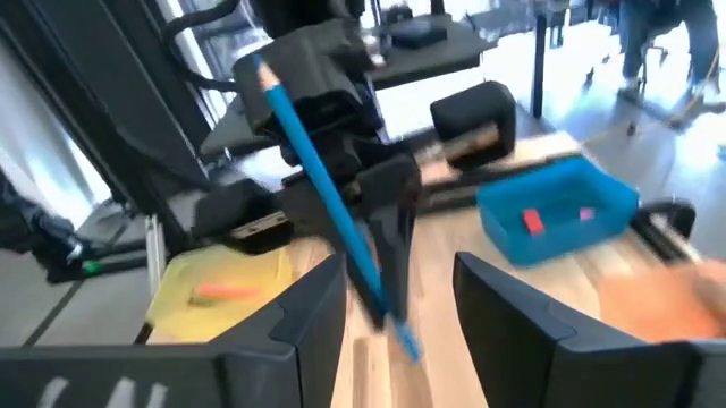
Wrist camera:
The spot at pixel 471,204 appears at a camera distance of 25.1 inches.
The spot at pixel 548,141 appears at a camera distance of 29.2 inches.
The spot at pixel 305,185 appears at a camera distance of 8.2 inches.
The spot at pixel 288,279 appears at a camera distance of 21.9 inches.
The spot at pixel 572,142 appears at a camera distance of 28.2 inches.
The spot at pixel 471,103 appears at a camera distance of 8.0 inches.
